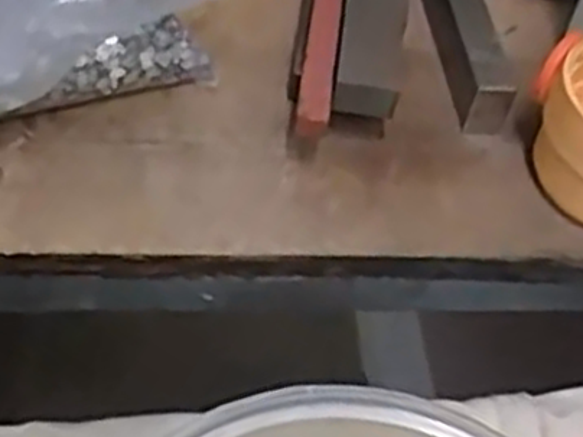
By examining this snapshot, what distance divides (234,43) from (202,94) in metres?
0.032

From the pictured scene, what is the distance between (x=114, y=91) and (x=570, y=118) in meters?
0.170

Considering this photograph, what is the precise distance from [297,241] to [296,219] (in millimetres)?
11

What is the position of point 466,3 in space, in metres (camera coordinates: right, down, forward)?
(0.075, -0.092, 0.429)

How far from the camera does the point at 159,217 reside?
361mm

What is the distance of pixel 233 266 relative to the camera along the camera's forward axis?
35.8cm

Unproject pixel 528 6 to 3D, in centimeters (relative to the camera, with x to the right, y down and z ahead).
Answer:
(11.1, -9.9, 47.0)

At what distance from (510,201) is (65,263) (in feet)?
0.555

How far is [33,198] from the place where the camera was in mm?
359

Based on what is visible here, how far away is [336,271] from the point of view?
0.369 metres

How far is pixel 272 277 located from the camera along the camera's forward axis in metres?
0.364

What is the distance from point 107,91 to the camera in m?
0.384

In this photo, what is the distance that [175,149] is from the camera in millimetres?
381

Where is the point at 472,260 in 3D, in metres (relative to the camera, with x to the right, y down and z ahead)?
(0.065, 0.015, 0.370)

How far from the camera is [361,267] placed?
1.210 ft

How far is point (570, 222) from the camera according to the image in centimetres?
38.4
